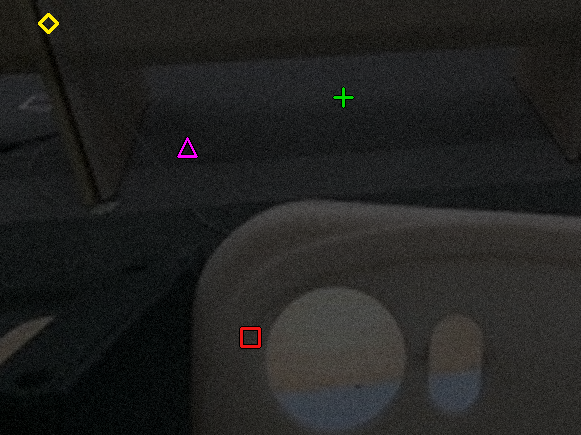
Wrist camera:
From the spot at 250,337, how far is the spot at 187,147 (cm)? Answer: 185.6 cm
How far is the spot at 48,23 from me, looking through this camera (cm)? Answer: 148.4 cm
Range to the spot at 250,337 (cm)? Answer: 9.1 cm
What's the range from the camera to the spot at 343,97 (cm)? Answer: 208.6 cm
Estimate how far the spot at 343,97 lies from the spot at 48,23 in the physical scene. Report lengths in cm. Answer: 87.9 cm
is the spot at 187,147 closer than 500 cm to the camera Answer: yes
